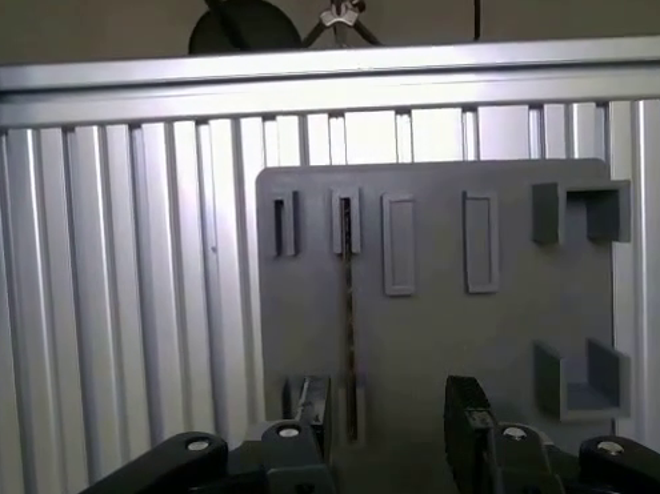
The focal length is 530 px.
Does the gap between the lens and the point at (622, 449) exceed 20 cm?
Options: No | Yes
No
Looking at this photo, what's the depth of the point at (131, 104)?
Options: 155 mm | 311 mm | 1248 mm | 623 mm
311 mm
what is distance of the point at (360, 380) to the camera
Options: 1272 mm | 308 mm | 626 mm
308 mm
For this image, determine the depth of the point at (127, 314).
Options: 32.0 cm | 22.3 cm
32.0 cm
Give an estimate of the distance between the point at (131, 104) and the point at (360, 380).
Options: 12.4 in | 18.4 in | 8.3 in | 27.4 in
8.3 in
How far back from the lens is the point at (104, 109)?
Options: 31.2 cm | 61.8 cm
31.2 cm
